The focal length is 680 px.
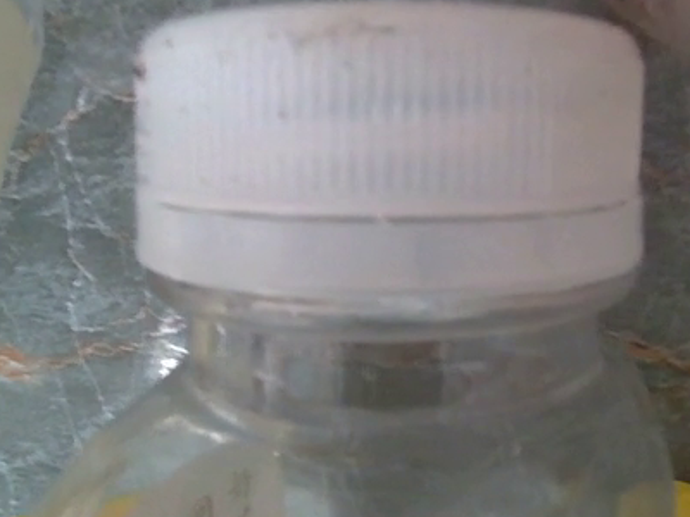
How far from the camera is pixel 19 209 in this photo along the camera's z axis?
11.7 cm

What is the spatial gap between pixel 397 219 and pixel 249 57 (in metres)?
0.021

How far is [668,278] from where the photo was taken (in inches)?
3.25

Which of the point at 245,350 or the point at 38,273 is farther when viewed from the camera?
the point at 38,273

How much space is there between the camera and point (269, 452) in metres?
0.077

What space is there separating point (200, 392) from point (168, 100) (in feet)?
0.117

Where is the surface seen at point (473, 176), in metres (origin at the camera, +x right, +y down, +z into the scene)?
(0.012, -0.008, 0.063)

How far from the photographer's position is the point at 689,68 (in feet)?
0.251

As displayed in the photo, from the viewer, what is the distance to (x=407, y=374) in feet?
0.248

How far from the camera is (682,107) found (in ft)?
0.255

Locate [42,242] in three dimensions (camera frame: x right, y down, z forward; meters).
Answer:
(-0.050, -0.003, 0.116)

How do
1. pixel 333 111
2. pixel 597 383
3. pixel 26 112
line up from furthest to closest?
1. pixel 26 112
2. pixel 597 383
3. pixel 333 111

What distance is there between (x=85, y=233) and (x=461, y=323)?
71mm

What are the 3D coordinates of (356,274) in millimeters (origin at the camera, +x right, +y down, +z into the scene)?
(1, 2, 65)

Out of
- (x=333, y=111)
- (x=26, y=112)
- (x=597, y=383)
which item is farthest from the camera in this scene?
(x=26, y=112)

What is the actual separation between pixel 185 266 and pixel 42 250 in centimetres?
5.4

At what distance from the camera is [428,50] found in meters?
0.061

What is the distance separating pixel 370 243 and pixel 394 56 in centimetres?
1.8

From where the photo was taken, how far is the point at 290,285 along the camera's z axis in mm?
68

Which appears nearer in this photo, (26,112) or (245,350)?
(245,350)

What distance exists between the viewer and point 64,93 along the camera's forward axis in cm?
10.9
